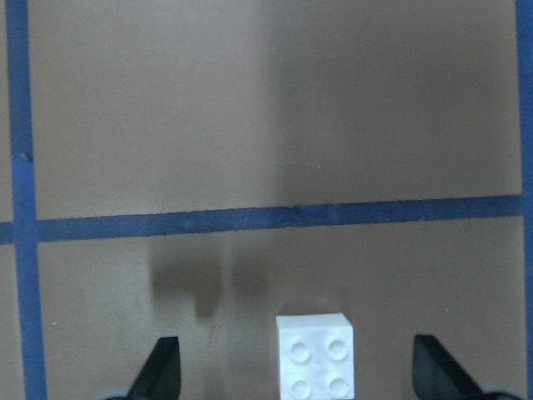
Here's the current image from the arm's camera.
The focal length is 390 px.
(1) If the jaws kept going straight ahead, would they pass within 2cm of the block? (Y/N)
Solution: Y.
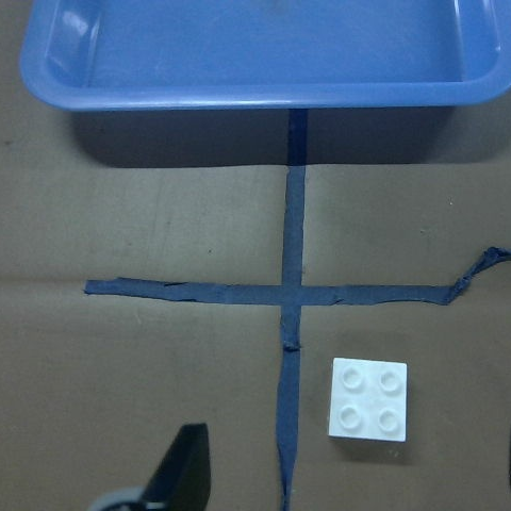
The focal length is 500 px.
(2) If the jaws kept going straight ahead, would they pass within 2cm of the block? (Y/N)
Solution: Y.
